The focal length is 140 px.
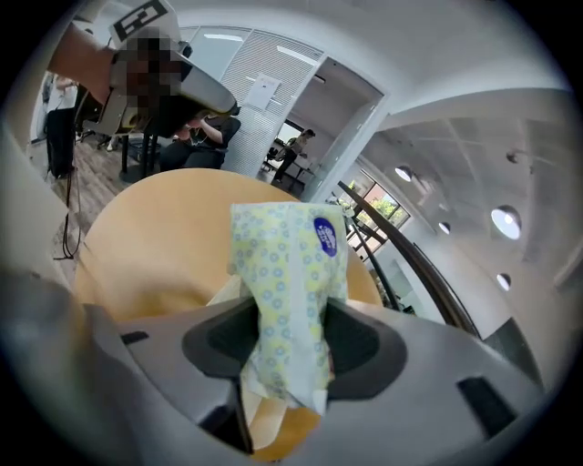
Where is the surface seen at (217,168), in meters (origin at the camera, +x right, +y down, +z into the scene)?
(-0.777, -0.647, 1.251)

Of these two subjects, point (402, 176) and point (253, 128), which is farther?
point (402, 176)

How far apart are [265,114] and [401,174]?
3248mm

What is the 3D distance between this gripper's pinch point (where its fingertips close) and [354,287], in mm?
453

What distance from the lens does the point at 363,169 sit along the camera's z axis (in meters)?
4.015

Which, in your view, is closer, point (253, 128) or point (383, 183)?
point (253, 128)

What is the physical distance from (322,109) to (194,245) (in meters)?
4.250

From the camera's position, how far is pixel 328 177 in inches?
64.66

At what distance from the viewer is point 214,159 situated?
113.1 centimetres

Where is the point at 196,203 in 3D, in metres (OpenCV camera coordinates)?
(-0.288, -0.083, 0.360)

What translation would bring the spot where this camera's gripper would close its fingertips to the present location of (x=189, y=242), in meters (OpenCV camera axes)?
(-0.218, -0.028, 0.155)

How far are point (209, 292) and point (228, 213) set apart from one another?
0.260 metres

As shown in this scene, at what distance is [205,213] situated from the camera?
352 mm

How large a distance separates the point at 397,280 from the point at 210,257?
7.415 metres

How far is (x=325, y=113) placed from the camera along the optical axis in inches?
114.34

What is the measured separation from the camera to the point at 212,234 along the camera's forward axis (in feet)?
1.030

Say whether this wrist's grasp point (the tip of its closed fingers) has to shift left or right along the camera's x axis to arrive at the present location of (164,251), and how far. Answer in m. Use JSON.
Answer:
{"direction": "left", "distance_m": 0.245}

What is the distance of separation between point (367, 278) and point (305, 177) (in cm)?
400.5

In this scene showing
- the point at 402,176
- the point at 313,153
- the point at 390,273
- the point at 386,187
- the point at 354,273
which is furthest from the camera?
the point at 390,273

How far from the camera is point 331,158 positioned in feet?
6.378

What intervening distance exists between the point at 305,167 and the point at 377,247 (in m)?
4.721

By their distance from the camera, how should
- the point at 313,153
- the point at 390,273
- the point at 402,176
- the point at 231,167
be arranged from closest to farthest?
1. the point at 231,167
2. the point at 402,176
3. the point at 313,153
4. the point at 390,273

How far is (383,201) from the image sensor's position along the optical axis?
469.7 cm

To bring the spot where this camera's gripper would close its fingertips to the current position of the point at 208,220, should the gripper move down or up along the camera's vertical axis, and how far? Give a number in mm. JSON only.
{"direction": "up", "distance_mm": 81}

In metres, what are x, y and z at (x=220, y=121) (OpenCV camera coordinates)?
(-0.693, -1.069, 1.037)

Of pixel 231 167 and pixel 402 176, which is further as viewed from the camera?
pixel 402 176

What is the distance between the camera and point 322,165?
94.05 inches
